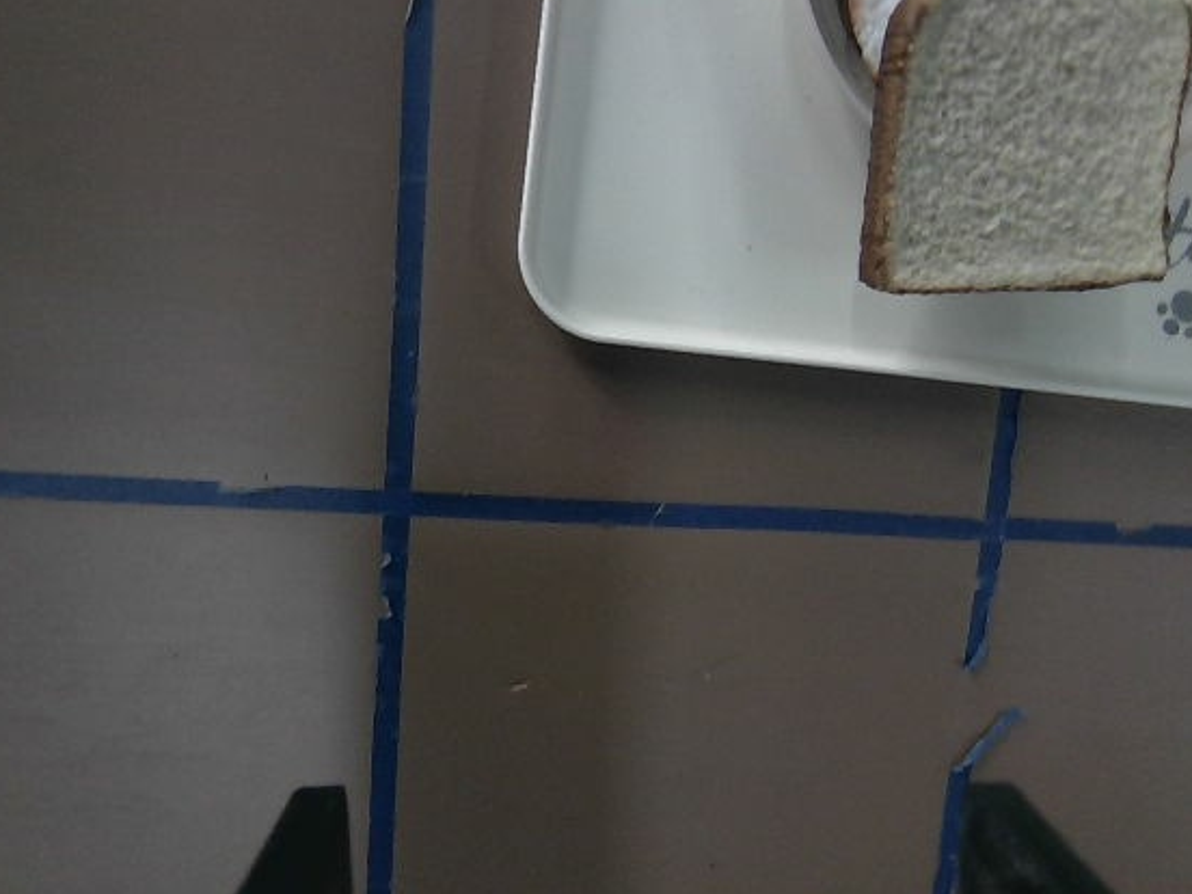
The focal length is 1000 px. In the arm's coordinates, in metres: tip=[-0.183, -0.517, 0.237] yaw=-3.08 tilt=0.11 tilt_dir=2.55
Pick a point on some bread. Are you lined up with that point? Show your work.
Bread: at (1039, 50)
Spot straight below the gripper: (546, 494)
Gap right in the image ≈ 0.129 m
Gap up in the image ≈ 0.145 m
Image right, in the arm's axes = (cos(yaw), sin(yaw)) = (cos(-3.08), sin(-3.08)) = (-0.998, -0.062)
Image up, in the arm's axes = (-sin(yaw), cos(yaw)) = (0.062, -0.998)
Move = gap right × image right + gap up × image up = 0.129 × (-0.998, -0.062) + 0.145 × (0.062, -0.998) = (-0.120, -0.153) m
New position = tip + move = (-0.183, -0.517) + (-0.120, -0.153) = (-0.303, -0.670) m
Length of the move = √((-0.120)² + (-0.153)²) = 0.194 m
Lined up (within 0.02 m)? 0.194 ≥ 0.02, so no
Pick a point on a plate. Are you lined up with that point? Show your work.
Plate: at (698, 145)
Spot straight below the gripper: (546, 494)
Gap right in the image ≈ 0.058 m
Gap up in the image ≈ 0.134 m
Image right, in the arm's axes = (cos(yaw), sin(yaw)) = (cos(-3.08), sin(-3.08)) = (-0.998, -0.062)
Image up, in the arm's axes = (-sin(yaw), cos(yaw)) = (0.062, -0.998)
Move = gap right × image right + gap up × image up = 0.058 × (-0.998, -0.062) + 0.134 × (0.062, -0.998) = (-0.050, -0.137) m
New position = tip + move = (-0.183, -0.517) + (-0.050, -0.137) = (-0.233, -0.654) m
Length of the move = √((-0.050)² + (-0.137)²) = 0.146 m
Lined up (within 0.02 m)? 0.146 ≥ 0.02, so no
